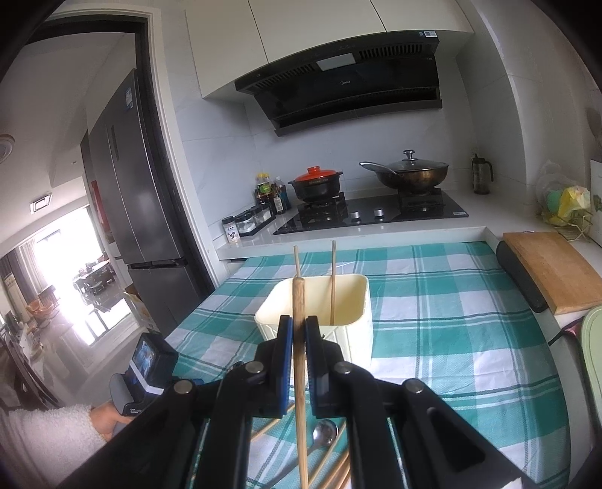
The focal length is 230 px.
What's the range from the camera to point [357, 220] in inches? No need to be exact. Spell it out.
Thirty-three inches.
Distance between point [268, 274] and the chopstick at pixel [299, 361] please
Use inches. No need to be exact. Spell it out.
Twenty-five inches.
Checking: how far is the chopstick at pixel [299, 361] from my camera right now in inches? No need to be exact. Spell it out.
Four inches.
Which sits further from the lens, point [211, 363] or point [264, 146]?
Point [264, 146].
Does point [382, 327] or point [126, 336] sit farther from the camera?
Point [126, 336].
